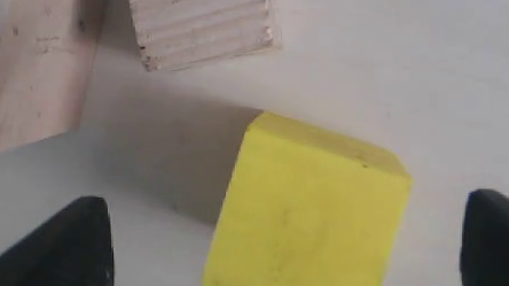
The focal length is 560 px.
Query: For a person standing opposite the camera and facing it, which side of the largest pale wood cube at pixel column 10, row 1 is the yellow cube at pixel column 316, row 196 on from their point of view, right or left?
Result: left
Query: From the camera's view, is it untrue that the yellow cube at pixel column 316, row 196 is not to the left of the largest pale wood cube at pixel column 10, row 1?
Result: no
